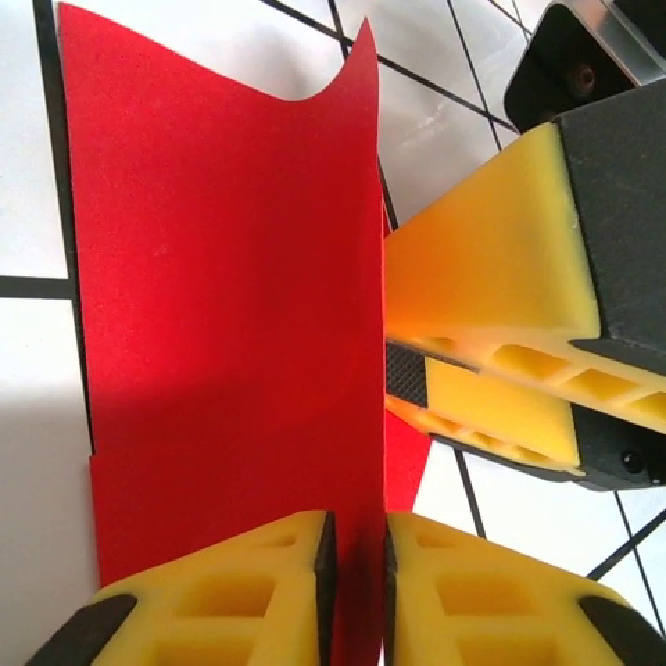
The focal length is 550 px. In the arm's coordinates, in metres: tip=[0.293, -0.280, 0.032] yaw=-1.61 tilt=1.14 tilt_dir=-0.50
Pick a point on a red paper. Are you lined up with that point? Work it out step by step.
Red paper: at (228, 200)
Going straight down, the gripper lands at: (274, 548)
Gap right in the image: about -0.021 m
Gap up in the image: about 0.076 m
Image right, in the arm's axes = (cos(yaw), sin(yaw)) = (cos(-1.61), sin(-1.61)) = (-0.039, -0.999)
Image up, in the arm's axes = (-sin(yaw), cos(yaw)) = (0.999, -0.039)
Move = gap right * image right + gap up * image up = -0.021 * (-0.039, -0.999) + 0.076 * (0.999, -0.039) = (0.077, 0.018) m
New position = tip + move = (0.293, -0.280) + (0.077, 0.018) = (0.370, -0.262) m
Length of the move = sqrt(0.077^2 + 0.018^2) = 0.079 m
Lined up (within 0.02 m)? 0.079 >= 0.02, so no
